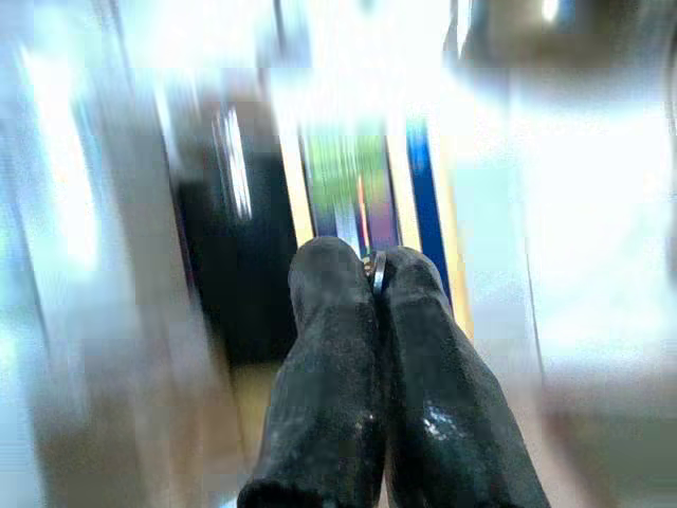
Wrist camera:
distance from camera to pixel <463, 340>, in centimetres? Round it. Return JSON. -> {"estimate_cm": 7}
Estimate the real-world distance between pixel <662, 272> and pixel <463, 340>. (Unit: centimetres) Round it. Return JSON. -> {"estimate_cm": 52}
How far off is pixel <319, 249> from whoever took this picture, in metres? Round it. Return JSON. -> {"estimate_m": 0.10}
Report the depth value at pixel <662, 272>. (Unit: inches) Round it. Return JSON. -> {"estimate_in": 18}
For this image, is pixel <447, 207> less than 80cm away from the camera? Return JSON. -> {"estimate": true}
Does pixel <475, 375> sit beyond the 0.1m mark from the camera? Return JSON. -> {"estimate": false}
